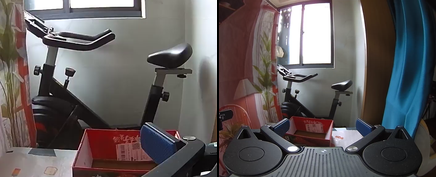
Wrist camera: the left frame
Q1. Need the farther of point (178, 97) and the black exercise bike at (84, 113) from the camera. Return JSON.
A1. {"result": "point (178, 97)"}

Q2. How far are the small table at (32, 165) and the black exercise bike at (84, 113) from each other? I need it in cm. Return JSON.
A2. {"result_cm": 53.2}

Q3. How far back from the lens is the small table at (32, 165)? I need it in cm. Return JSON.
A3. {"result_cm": 74.1}

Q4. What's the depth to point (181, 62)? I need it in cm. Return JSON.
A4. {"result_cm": 108.2}

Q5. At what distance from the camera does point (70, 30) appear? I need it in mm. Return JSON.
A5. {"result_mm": 1404}

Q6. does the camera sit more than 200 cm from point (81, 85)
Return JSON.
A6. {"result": false}

